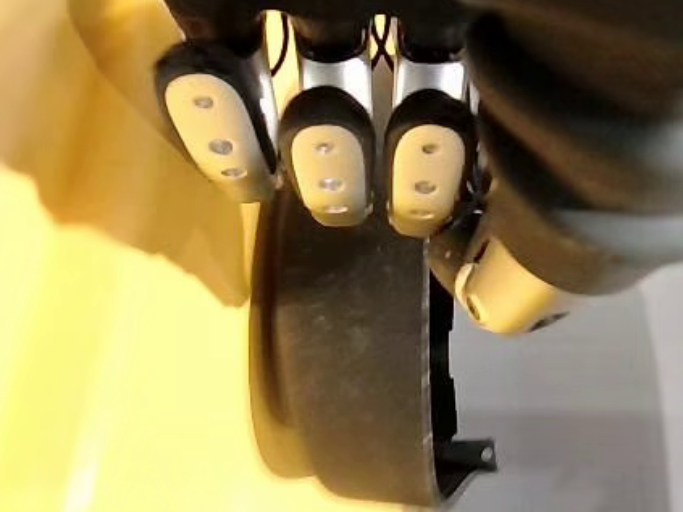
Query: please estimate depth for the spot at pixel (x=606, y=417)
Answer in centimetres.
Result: 66.2 cm.
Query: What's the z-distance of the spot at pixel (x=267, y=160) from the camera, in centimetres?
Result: 10.1 cm.
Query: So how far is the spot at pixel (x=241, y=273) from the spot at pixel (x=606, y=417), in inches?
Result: 27.5 in.
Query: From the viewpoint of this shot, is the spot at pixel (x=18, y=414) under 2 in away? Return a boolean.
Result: False
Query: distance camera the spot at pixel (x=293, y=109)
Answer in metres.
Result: 0.093 m.
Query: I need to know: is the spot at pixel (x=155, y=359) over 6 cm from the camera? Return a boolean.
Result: True
